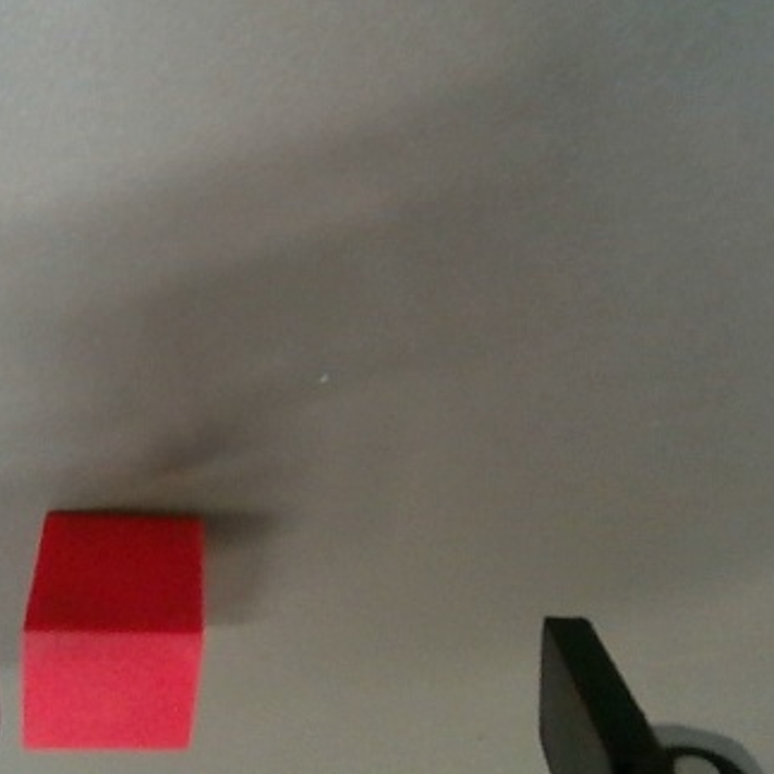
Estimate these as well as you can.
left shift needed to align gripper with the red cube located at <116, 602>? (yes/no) yes
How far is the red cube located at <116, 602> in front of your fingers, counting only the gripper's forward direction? Around 2.2 centimetres forward.
